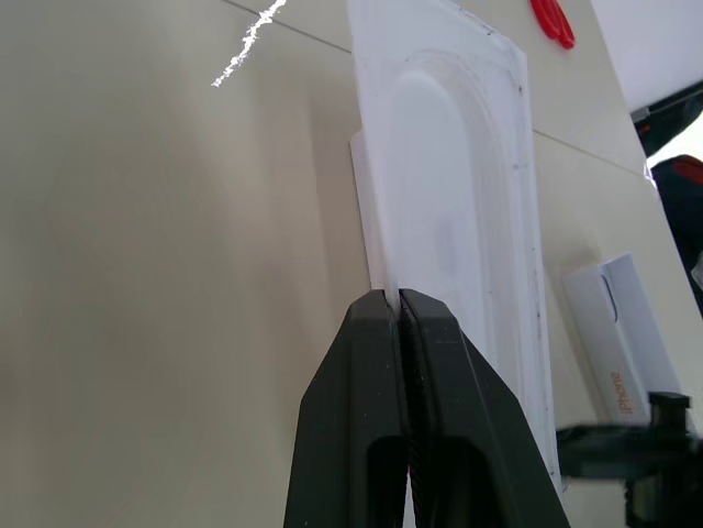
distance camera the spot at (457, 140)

Estimated at 15.5 cm.

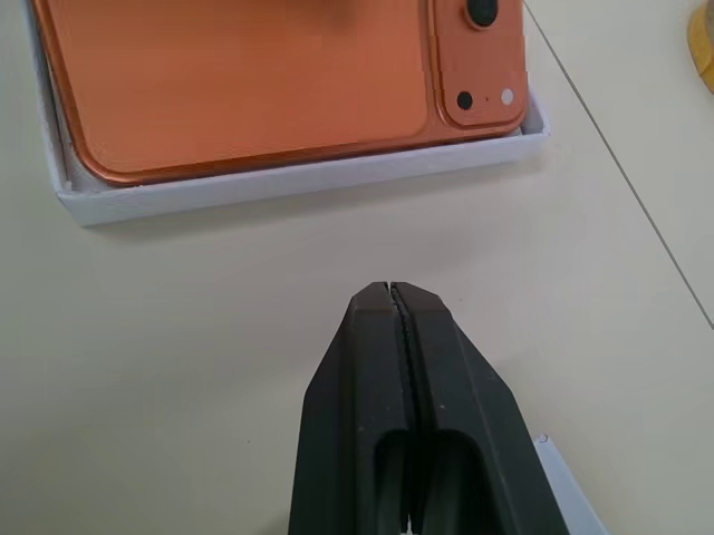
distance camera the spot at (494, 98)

Estimated at 17.5 cm.

